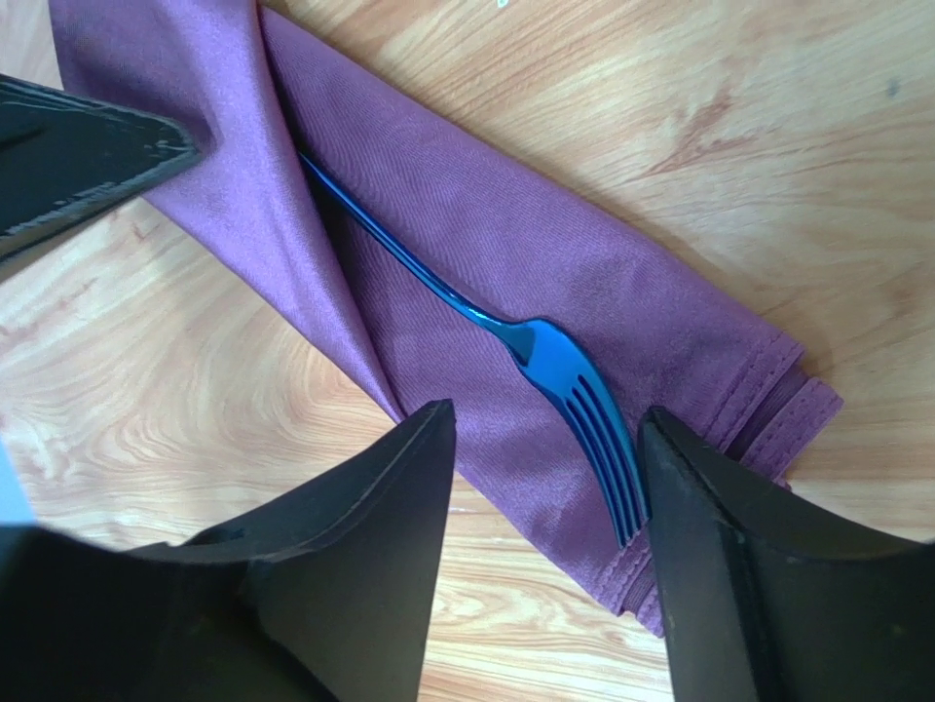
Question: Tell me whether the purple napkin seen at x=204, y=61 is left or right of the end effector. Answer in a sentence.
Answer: With the gripper as reference, the purple napkin seen at x=204, y=61 sits to the left.

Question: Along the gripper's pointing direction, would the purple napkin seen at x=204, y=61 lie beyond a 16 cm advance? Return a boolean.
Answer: false

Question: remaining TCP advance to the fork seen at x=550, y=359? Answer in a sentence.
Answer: Measured along the approach axis, the fingertips are short of the fork seen at x=550, y=359 by 0.7 in.

